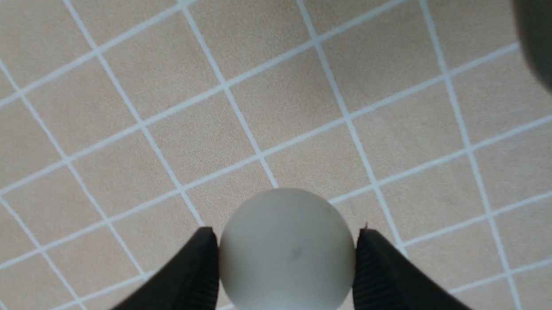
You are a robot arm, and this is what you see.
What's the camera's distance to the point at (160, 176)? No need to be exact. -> 208 mm.
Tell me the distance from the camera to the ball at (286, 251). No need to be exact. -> 100 mm.
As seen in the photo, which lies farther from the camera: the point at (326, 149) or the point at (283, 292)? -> The point at (326, 149).
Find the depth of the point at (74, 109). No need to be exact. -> 197 mm.
